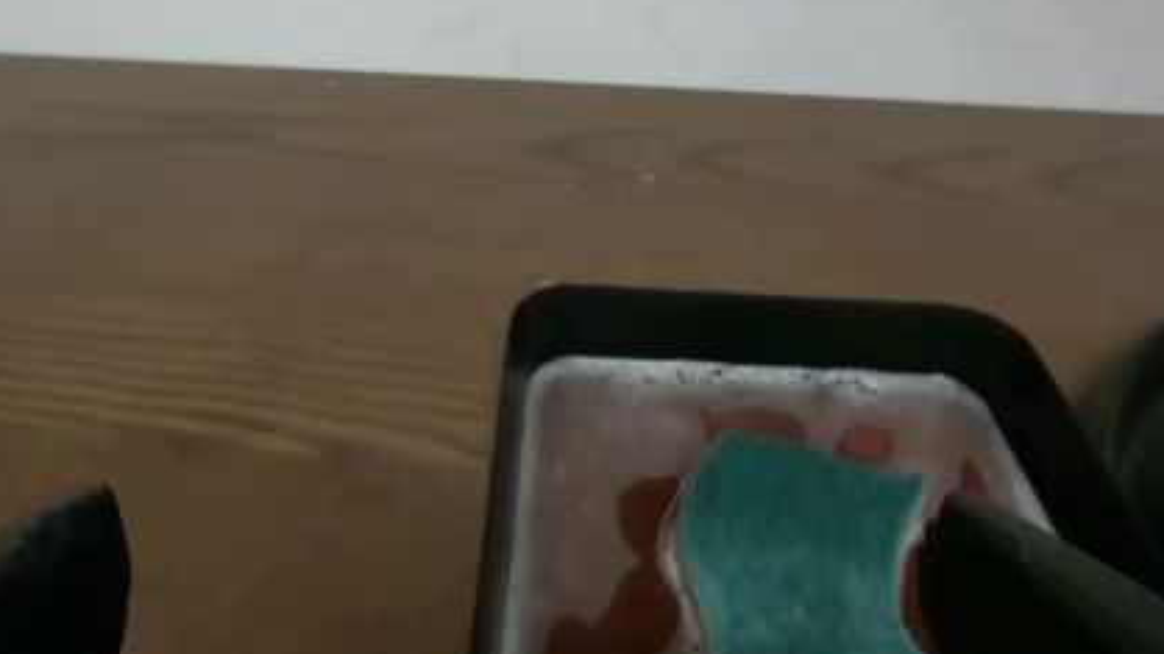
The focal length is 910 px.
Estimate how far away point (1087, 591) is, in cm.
7.1
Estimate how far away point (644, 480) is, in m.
0.300
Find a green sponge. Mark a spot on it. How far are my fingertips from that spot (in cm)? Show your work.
Where the fingertips would meet: pixel (517, 540), depth ≈ 9.5 cm
Green sponge: pixel (795, 519), depth ≈ 25.9 cm
Forward = object depth - fingertip depth = 25.9 - 9.5 = 16.4 cm
Right of the fingertips ≈ 7.8 cm
Down from the fingertips ≈ 5.2 cm
Distance = √(forward² + right² + down²) = √(16.4² + 7.8² + 5.2²) = 18.9 cm
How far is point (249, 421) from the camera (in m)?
0.333
